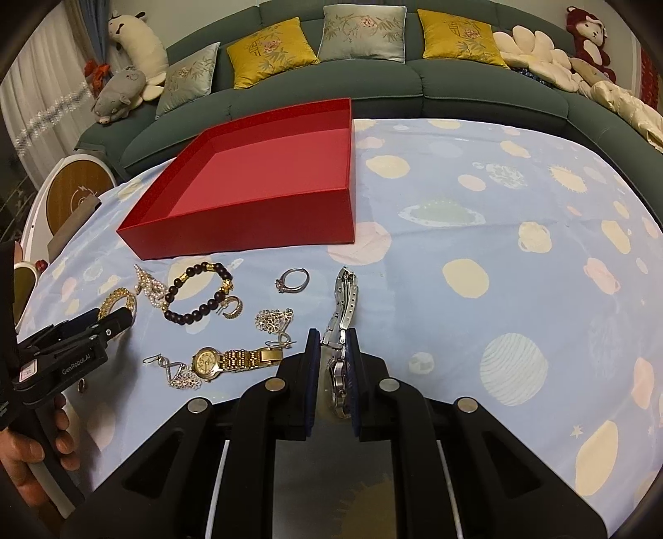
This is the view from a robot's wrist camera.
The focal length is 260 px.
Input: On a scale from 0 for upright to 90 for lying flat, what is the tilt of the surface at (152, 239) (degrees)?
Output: about 1 degree
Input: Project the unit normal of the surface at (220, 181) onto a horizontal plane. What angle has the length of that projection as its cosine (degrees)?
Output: about 89 degrees
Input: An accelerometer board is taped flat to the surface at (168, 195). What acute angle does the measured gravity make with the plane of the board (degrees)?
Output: about 1 degree
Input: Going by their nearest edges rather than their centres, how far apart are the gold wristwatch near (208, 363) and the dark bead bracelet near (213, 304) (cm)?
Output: about 2.9 cm
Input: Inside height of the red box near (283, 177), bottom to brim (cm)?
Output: about 4.8 cm
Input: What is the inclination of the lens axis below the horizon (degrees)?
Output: about 51 degrees
